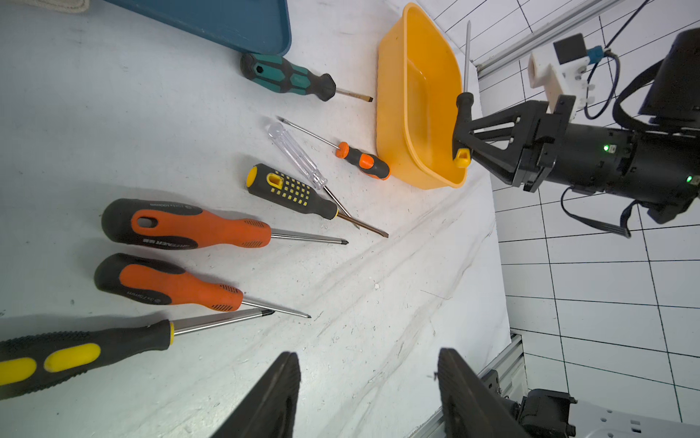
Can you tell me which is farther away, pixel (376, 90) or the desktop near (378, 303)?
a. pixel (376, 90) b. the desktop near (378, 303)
a
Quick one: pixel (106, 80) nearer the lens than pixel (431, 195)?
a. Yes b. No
a
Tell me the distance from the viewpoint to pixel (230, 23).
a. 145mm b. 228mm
b
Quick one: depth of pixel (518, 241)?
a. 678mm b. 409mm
a
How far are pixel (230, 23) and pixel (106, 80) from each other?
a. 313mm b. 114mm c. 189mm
b
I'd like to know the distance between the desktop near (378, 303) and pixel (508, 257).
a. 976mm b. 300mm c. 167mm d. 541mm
d
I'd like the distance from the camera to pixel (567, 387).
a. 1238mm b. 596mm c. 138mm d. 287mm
b
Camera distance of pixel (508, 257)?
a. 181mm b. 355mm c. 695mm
c
